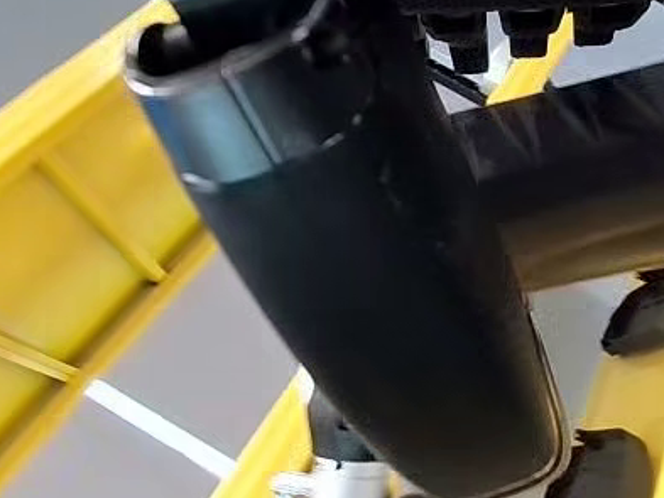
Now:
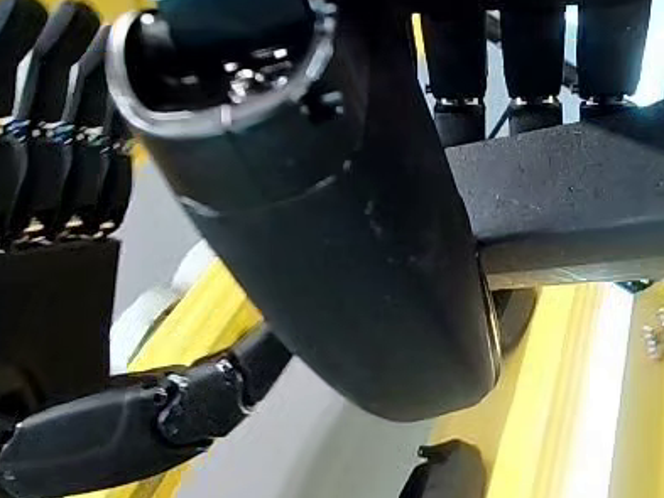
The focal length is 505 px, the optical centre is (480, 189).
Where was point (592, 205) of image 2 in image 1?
moved
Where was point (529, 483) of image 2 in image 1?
out of view
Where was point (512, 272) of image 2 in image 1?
moved
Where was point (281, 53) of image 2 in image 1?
moved
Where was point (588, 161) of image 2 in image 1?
moved
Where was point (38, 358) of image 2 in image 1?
hidden
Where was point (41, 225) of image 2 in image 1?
hidden
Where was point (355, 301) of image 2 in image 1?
on the gripper
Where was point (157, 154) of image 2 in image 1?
on the gripper
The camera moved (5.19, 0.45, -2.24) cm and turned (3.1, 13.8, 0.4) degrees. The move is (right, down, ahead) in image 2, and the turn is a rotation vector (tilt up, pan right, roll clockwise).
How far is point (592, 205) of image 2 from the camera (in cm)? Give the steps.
Same point in image 1: it moved, so can't triangulate
Depth by eye: about 9.5 cm
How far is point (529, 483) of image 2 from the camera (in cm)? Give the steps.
Same point in image 1: out of view, so can't triangulate
Depth by eye: about 51.5 cm
